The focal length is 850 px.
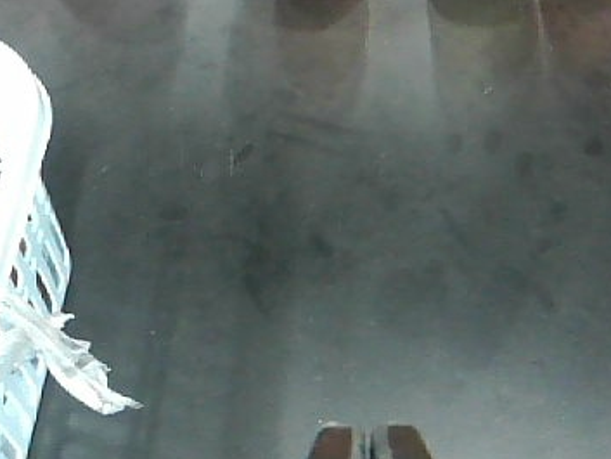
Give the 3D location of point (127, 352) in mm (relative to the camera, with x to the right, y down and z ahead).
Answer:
(-100, 69, 490)

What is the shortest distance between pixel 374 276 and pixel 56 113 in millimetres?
238

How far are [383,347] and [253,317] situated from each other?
7.7 centimetres

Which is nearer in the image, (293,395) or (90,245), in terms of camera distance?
(293,395)

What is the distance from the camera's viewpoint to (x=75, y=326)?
0.497 metres

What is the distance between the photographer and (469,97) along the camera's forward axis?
586 mm

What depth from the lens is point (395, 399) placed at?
18.60 inches

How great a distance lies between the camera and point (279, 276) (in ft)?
1.688

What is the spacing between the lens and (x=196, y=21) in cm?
62.5

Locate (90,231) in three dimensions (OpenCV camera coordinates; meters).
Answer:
(-0.129, 0.001, 0.533)

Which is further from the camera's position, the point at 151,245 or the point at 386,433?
the point at 151,245

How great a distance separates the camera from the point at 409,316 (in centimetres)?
50.0

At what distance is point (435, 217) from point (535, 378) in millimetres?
120

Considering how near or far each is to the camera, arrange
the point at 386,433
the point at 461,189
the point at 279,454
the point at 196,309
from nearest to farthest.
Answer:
the point at 386,433 < the point at 279,454 < the point at 196,309 < the point at 461,189

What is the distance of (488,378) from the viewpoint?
1.568ft

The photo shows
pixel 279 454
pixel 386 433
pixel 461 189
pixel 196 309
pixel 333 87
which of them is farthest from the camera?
pixel 333 87

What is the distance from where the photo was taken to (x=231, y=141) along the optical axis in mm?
569

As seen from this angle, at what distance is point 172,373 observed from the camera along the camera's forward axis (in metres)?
0.483

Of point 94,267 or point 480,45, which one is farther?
point 480,45

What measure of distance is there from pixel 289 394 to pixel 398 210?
139 mm

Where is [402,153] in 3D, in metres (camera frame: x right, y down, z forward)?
(0.064, -0.050, 0.562)

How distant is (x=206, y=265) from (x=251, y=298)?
0.116 feet

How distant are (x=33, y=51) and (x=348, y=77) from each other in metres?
0.215
